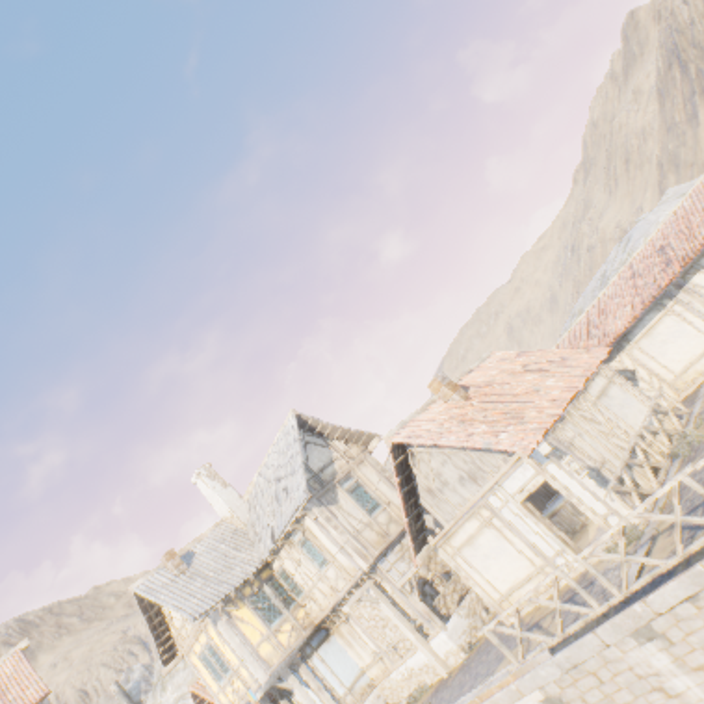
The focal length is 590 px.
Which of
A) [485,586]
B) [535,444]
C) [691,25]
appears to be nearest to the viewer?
[535,444]

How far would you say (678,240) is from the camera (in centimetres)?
2194

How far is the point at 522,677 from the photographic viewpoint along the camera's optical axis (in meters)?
14.6

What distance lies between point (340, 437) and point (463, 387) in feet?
21.0

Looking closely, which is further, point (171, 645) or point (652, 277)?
point (171, 645)

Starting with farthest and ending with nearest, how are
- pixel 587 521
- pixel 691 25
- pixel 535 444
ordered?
pixel 691 25, pixel 587 521, pixel 535 444

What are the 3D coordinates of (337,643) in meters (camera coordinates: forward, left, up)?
(24.58, 0.77, -11.36)

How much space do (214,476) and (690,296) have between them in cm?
2055

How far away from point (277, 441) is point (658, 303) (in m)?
15.1

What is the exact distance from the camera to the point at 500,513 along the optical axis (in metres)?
17.9

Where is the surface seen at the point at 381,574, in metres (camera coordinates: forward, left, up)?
(21.84, -0.88, -7.70)

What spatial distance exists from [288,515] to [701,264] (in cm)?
1669

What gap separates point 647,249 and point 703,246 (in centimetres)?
404

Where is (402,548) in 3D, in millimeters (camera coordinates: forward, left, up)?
(22843, -1673, -7095)

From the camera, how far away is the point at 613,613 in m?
12.9

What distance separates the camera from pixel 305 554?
23.0 metres

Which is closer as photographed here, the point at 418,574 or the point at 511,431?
the point at 511,431

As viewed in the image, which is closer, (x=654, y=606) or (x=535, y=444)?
(x=654, y=606)

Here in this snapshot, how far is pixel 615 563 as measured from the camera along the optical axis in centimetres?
1521

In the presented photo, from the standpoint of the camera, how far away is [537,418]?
679 inches

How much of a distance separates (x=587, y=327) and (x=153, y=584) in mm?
20457

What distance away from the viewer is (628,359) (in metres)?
23.7

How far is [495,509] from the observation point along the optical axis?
58.9 feet
